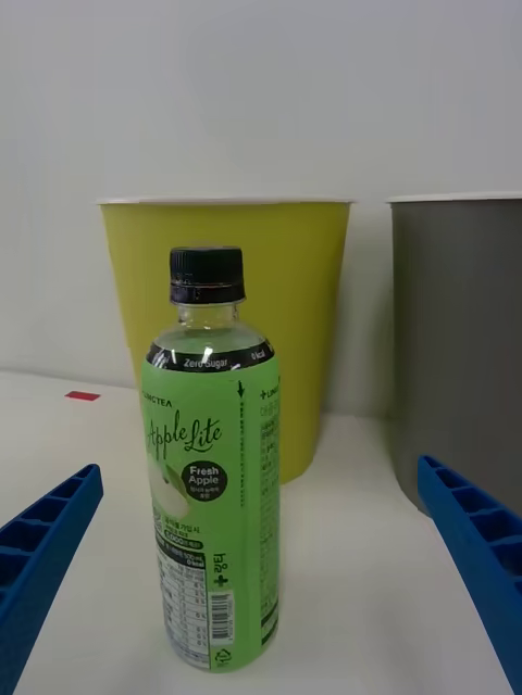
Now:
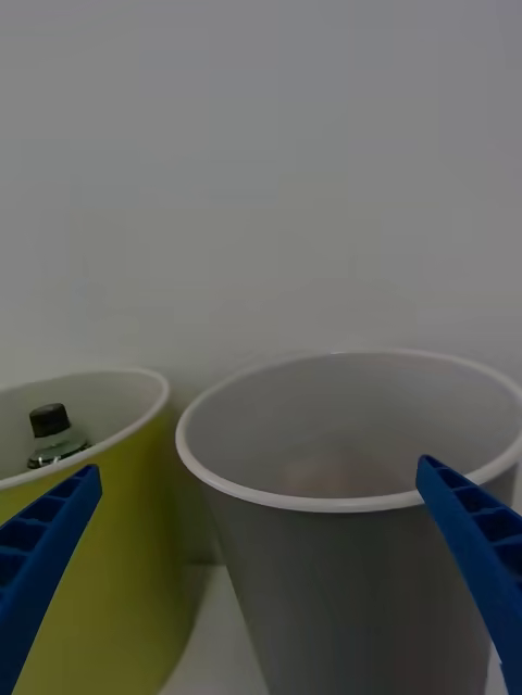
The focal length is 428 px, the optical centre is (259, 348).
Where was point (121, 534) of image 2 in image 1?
[311, 293]
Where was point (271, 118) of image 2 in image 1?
out of view
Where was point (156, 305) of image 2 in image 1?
[332, 132]
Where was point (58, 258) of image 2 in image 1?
[246, 77]
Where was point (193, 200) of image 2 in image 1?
[396, 24]
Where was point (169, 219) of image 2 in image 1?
[367, 43]
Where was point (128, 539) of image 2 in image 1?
[313, 301]
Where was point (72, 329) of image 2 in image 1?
[243, 151]
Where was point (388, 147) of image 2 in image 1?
out of view
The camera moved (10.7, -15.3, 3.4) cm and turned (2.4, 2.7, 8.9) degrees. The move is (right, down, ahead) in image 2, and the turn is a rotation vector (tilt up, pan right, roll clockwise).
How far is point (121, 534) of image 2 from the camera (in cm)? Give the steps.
In image 1: (311, 293)
Lens distortion: small
Without the rotation = (311, 293) rotated by (-2.4, -2.7, -8.9) degrees = (283, 306)
Parallax in y = 306 − 534 = -228 px
Pixels from centre = 306 − 348 = -42 px
Depth = (focal length × move down − pixels from centre × move ahead) ÷ parallax = (428 × (-15.3) − (-42) × 3.4) ÷ (-228) = (-6548.4 − (-142.8)) ÷ (-228) = -6405.6 ÷ (-228) = 28.1 cm
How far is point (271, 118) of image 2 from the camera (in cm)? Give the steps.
In image 1: out of view, so can't triangulate
Depth ≈ 30.8 cm
